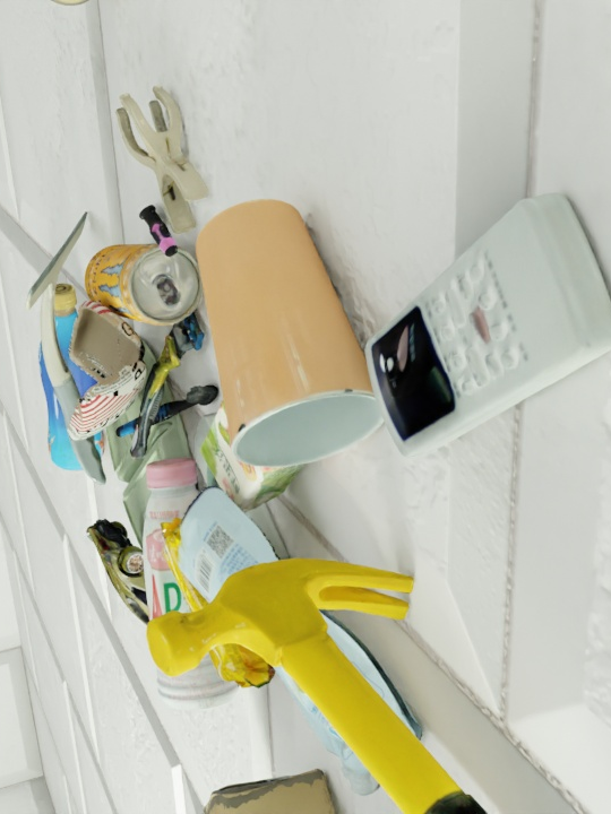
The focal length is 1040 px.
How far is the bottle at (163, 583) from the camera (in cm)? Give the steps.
Opposite edges: (157, 461), (201, 708)
True size across the view ≈ 20.3 cm
Size in the image = √((201 − 157)² + (708 − 461)²) = 251 px
Depth = focal length × true size ÷ size in the image = 1040 × 20.3 ÷ 251 = 84.1 cm
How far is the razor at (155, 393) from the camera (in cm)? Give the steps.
Opposite edges: (197, 314), (131, 455)
True size across the view ≈ 11.9 cm
Size in the image = √((197 − 131)² + (455 − 314)²) = 156 px
Depth = focal length × true size ÷ size in the image = 1040 × 11.9 ÷ 156 = 79.3 cm
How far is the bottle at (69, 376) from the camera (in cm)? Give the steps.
Opposite edges: (65, 283), (88, 475)
True size across the view ≈ 21.5 cm
Size in the image = √((88 − 65)² + (475 − 283)²) = 193 px
Depth = focal length × true size ÷ size in the image = 1040 × 21.5 ÷ 193 = 115.9 cm
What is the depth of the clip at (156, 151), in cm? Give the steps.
Opposite edges: (127, 93), (177, 234)
True size across the view ≈ 10.2 cm
Size in the image = √((177 − 127)² + (234 − 93)²) = 150 px
Depth = focal length × true size ÷ size in the image = 1040 × 10.2 ÷ 150 = 70.7 cm
